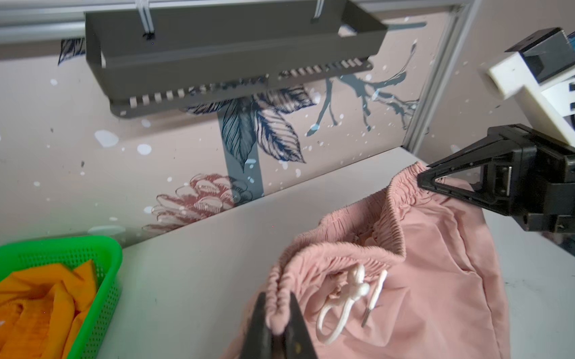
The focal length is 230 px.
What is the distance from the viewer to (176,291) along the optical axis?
0.434m

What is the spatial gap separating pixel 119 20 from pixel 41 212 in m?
0.363

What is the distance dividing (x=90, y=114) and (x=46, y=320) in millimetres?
310

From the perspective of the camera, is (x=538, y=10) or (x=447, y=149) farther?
(x=447, y=149)

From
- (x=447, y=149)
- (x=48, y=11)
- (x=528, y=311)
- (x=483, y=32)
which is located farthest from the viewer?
(x=447, y=149)

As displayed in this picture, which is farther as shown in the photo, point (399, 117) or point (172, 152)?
point (399, 117)

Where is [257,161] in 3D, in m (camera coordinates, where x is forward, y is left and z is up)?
(0.581, 0.079, 0.044)

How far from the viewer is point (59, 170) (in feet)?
1.231

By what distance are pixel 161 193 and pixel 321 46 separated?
427 millimetres

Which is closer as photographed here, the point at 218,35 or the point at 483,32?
the point at 218,35

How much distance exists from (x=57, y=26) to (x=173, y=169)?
27.5 centimetres

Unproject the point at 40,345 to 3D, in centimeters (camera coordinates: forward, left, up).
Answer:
(32.2, 36.6, -22.9)

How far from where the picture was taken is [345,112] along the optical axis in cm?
64.1

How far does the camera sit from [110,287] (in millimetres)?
346

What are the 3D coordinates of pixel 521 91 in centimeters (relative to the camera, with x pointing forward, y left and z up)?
(19.8, -19.4, 6.9)

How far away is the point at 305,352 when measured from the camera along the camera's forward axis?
65 millimetres

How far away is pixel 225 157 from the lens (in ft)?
1.736

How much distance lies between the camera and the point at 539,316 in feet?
1.420

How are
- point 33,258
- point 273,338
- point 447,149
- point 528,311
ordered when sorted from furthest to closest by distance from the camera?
point 447,149, point 528,311, point 33,258, point 273,338

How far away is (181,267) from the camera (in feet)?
1.545

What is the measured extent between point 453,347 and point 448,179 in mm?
160

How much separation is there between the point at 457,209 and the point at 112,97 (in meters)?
0.388

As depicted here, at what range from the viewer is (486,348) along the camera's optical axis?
0.249 metres
